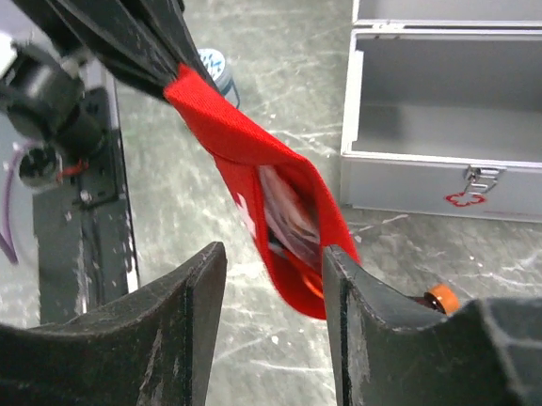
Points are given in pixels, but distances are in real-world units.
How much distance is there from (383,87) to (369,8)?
0.09m

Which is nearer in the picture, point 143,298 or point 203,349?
point 143,298

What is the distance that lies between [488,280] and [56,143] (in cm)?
52.4

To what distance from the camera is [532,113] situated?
1.449 ft

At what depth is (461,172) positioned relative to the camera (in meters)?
0.32

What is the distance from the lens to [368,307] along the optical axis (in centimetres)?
7.7

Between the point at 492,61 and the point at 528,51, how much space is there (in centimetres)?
3.3

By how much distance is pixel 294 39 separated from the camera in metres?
0.56

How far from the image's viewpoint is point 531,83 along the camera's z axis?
0.41m

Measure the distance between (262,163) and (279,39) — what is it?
17.99 inches

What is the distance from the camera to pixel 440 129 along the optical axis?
45.2 cm

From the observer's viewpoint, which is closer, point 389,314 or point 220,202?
point 389,314

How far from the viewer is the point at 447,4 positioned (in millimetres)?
393

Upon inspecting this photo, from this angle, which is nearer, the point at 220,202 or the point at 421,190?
the point at 421,190

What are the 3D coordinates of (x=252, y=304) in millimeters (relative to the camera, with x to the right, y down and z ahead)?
(-20, 110, 403)

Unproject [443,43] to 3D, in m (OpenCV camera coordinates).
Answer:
(0.182, -0.168, 0.380)

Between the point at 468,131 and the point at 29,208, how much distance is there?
57.2 centimetres

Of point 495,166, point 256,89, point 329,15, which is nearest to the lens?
point 495,166

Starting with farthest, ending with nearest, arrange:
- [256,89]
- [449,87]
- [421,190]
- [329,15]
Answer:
1. [329,15]
2. [256,89]
3. [449,87]
4. [421,190]

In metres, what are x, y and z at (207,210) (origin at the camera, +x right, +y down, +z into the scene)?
(-0.078, 0.010, 0.459)

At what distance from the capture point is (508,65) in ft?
1.28

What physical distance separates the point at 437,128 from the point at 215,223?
11.81 inches

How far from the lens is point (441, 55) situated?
1.293 feet
